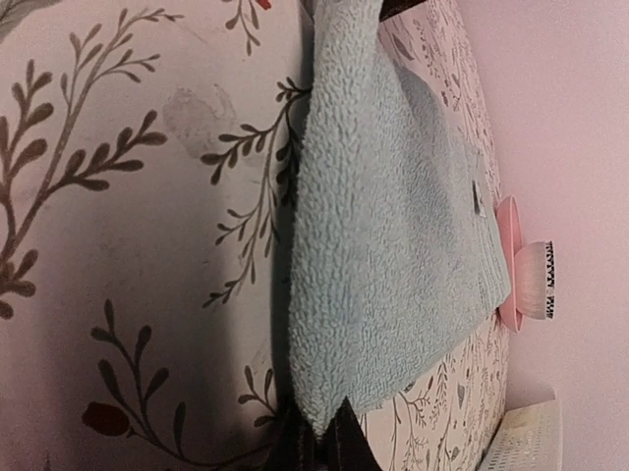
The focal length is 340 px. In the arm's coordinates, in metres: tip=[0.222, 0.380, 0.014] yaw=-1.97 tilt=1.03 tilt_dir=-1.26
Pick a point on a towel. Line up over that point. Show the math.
Towel: at (383, 245)
Spot straight below the gripper: (302, 399)
Error right in the image ≈ 0.039 m
Error up in the image ≈ 0.052 m
Image right, in the arm's axes = (cos(yaw), sin(yaw)) = (cos(-1.97), sin(-1.97)) = (-0.389, -0.921)
Image up, in the arm's axes = (-sin(yaw), cos(yaw)) = (0.921, -0.389)
Move = error right × image right + error up × image up = 0.039 × (-0.389, -0.921) + 0.052 × (0.921, -0.389) = (0.033, -0.056) m
New position = tip + move = (0.222, 0.380) + (0.033, -0.056) = (0.255, 0.324) m
Distance to move = √(0.033² + (-0.056)²) = 0.065 m
Lined up already (within 0.02 m)? 0.065 ≥ 0.02, so no
